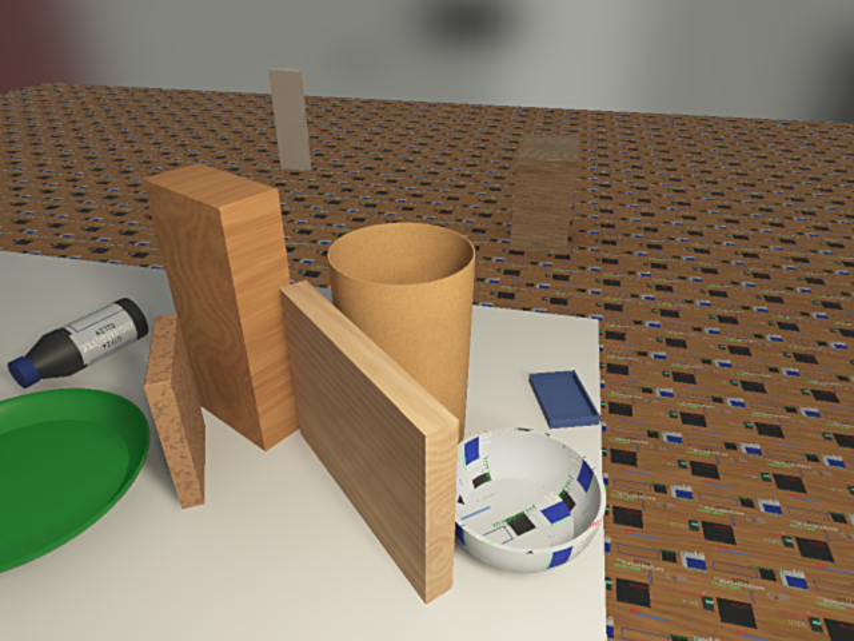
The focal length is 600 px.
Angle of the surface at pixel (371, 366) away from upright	90°
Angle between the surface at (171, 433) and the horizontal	90°
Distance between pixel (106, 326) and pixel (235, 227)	0.298 m
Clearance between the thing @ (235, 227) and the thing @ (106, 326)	0.137 m
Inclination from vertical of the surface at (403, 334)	1°
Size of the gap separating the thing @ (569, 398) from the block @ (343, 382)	0.171 m
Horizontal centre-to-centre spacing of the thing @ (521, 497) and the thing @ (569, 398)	0.160 m
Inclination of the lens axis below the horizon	32°
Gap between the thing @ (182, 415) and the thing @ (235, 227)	0.014 m
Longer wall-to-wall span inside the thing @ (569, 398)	0.069 m
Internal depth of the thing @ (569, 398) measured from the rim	0.008 m
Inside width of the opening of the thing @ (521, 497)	0.115 m
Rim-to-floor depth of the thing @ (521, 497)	0.040 m
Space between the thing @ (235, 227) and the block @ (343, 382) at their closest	0.006 m
